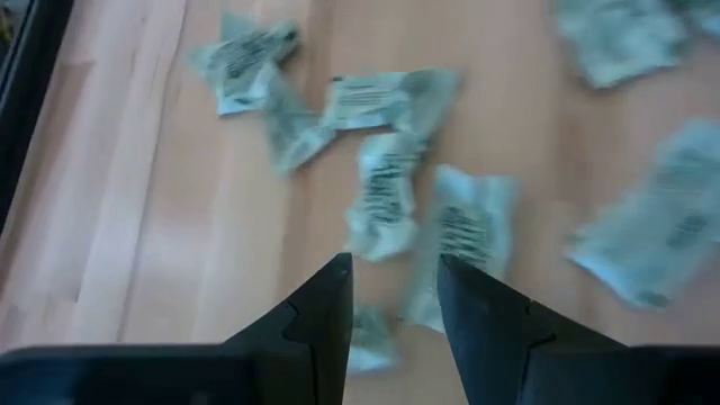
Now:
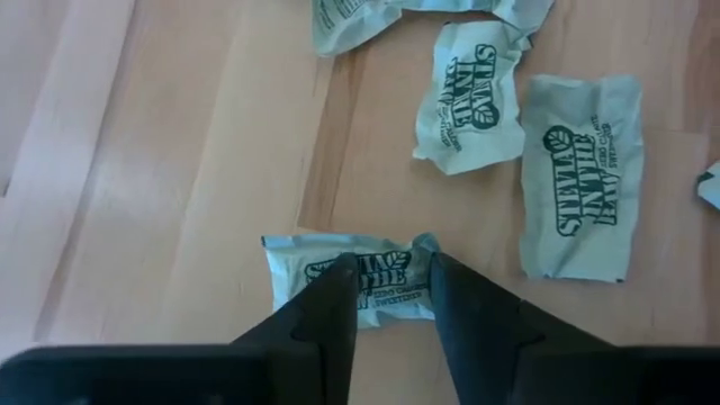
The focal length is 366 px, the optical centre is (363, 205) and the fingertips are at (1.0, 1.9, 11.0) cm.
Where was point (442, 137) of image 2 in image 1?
[366, 230]
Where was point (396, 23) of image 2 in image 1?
[332, 139]
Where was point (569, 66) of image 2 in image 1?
[462, 159]
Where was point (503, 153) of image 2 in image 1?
[403, 243]
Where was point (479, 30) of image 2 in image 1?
[387, 142]
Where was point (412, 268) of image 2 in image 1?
[362, 329]
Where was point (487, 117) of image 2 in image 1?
[394, 213]
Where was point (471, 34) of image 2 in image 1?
[382, 144]
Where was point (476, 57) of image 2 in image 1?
[384, 164]
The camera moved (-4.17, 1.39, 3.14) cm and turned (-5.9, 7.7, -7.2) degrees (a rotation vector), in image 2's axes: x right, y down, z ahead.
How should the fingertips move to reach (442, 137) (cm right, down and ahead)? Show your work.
In image 1: (366, 230)
Lens distortion: small
Without the rotation = (366, 230) rotated by (5.9, -7.7, 7.2) degrees = (316, 189)
Disparity in x = 316 − 442 = -126 px
Pixels from centre = 316 − 363 = -47 px
Depth = (focal length × move right − pixels from centre × move ahead) ÷ disparity = (366 × (-4.17) − (-47) × 3.14) ÷ (-126) = (-1526.22 − (-147.58)) ÷ (-126) = -1378.64 ÷ (-126) = 10.9 cm
Right of the camera = (x − centre x) × depth ÷ focal length = (442 − 363) × 10.9 ÷ 366 = 2.4 cm
Down from the camera = (y − centre y) × depth ÷ focal length = (137 − 205) × 10.9 ÷ 366 = -2.0 cm
From the fingertips = (right, down, depth) − fingertips = (2.4, -2.0, 10.9) − (1.0, 1.9, 11.0) = (1.4, -3.9, -0.1) cm
Is that point where the fingertips would close? no
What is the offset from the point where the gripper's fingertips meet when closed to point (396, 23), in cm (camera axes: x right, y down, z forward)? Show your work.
In image 1: (332, 139)
Lens distortion: small
Without the rotation = (332, 139) rotated by (5.9, -7.7, 7.2) degrees = (292, 91)
Disparity in x = 292 − 396 = -104 px
Pixels from centre = 292 − 363 = -71 px
Depth = (focal length × move right − pixels from centre × move ahead) ÷ disparity = (366 × (-4.17) − (-71) × 3.14) ÷ (-104) = (-1526.22 − (-222.94)) ÷ (-104) = -1303.28 ÷ (-104) = 12.5 cm
Right of the camera = (x − centre x) × depth ÷ focal length = (396 − 363) × 12.5 ÷ 366 = 1.1 cm
Down from the camera = (y − centre y) × depth ÷ focal length = (23 − 205) × 12.5 ÷ 366 = -6.2 cm
From the fingertips = (right, down, depth) − fingertips = (1.1, -6.2, 12.5) − (1.0, 1.9, 11.0) = (0.1, -8.1, 1.5) cm
Is that point where the fingertips would close? no
